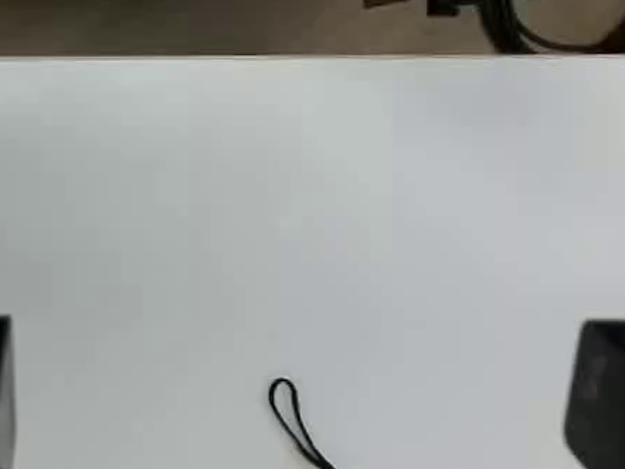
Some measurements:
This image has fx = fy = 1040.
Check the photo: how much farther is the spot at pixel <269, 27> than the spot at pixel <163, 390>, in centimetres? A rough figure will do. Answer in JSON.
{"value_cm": 76}
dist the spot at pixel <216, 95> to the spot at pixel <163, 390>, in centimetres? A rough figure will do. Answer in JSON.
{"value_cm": 20}
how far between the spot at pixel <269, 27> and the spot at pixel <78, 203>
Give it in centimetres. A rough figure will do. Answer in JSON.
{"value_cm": 85}
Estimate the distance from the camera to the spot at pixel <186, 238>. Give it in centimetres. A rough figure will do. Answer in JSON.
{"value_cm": 68}
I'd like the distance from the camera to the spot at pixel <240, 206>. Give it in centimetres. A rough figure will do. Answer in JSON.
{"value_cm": 69}
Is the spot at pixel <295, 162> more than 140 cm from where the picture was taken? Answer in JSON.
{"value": false}
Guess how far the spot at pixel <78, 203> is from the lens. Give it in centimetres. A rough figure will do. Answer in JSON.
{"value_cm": 65}
